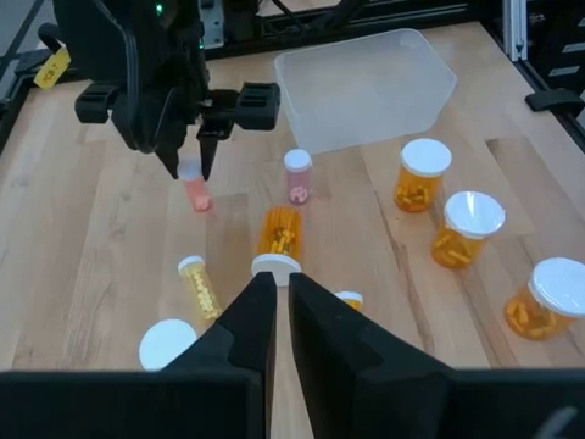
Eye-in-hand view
[request] If I put my fingers on the right side of the big white cap at (567, 287), from the camera's view, are they between the big white cap at (567, 287) and the small pinkish bottle at (296, 157)? Format: JSON
[reply] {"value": "no"}
[request] If the camera pans right, does the big white cap at (567, 287) leave the frame later or earlier than whatever is at the centre right now? Format: JSON
[reply] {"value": "later"}
